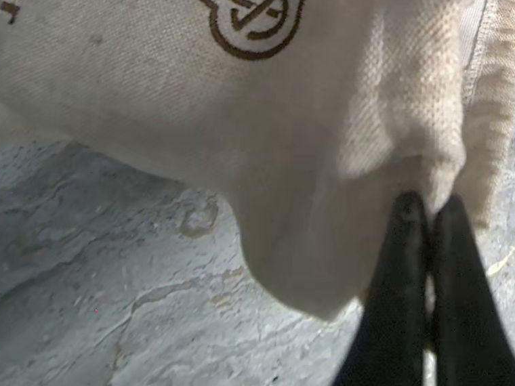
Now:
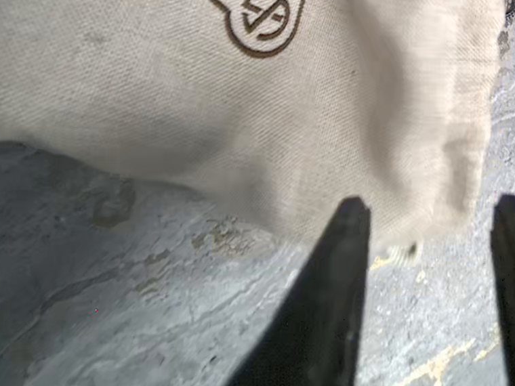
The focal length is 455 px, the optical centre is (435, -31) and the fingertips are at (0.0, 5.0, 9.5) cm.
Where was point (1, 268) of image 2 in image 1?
[102, 264]
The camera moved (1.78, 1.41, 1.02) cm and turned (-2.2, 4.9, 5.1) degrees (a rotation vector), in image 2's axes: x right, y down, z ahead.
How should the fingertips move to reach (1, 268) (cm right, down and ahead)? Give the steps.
In image 1: (102, 264)
Lens distortion: small
Corrected for the turn = (102, 264) rotated by (2.2, -4.9, -5.1) degrees = (77, 289)
Disparity in x = 77 - 1 = 76 px
Pixels from centre = 77 - 435 = -358 px
Depth = (focal length * move right - pixels from centre * move ahead) / disparity = (455 * 1.78 - (-358) * 1.02) / 76 = (809.9 - (-365.16)) / 76 = 1175.06 / 76 = 15.5 cm
Right of the camera ≈ -14.8 cm
Down from the camera ≈ 9.6 cm
Offset = (right, down, depth) - fingertips = (-14.8, 9.6, 15.5) - (0.0, 5.0, 9.5) = (-14.8, 4.6, 6.0) cm
Between the fingers? no
